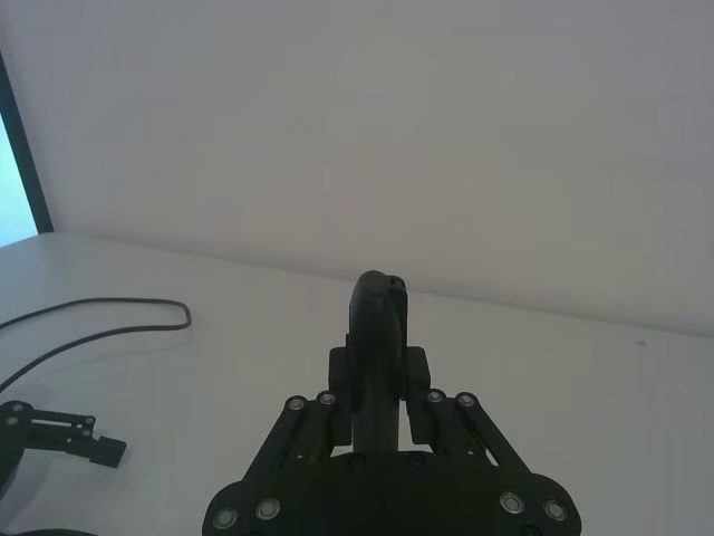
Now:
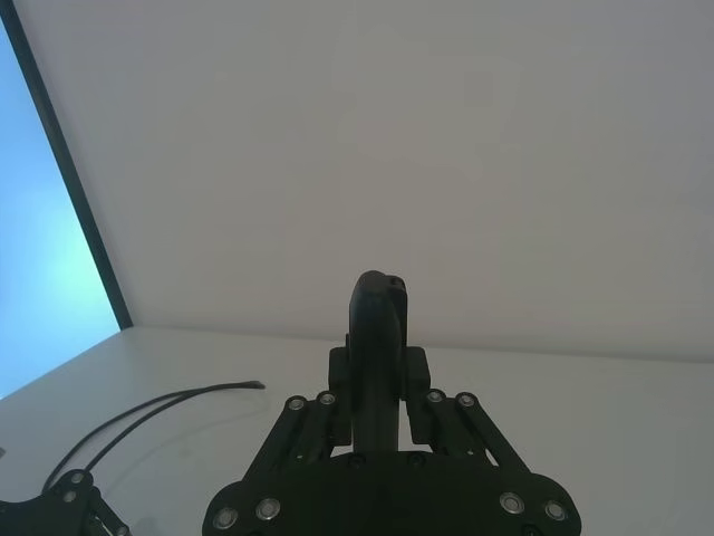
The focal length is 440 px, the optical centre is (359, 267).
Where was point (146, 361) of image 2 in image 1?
[63, 268]
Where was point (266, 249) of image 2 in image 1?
[211, 166]
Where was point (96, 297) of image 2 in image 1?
[10, 196]
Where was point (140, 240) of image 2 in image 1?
[68, 138]
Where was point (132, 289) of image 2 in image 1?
[54, 193]
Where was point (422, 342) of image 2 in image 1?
hidden
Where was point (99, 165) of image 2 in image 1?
[24, 40]
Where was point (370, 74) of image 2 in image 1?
out of view
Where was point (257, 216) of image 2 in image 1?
[205, 128]
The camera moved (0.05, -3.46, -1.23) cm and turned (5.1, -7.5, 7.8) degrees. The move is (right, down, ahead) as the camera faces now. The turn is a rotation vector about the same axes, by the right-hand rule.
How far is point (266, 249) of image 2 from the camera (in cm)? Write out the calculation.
In image 1: (211, 166)
Lens distortion: small
With the camera's turn undone = (211, 166) rotated by (-5.1, 7.5, -7.8) degrees = (265, 225)
Disparity in y = 225 − 249 = -24 px
Pixels from centre = 225 − 267 = -42 px
Depth = (focal length × move down − pixels from centre × move ahead) / disparity = (440 × (-3.46) − (-42) × (-1.23)) / (-24) = (-1522.4 − 51.66) / (-24) = -1574.06 / (-24) = 65.6 cm
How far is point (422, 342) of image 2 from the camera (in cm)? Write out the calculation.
In image 1: hidden, so can't triangulate
Depth by eye ≈ 62.6 cm
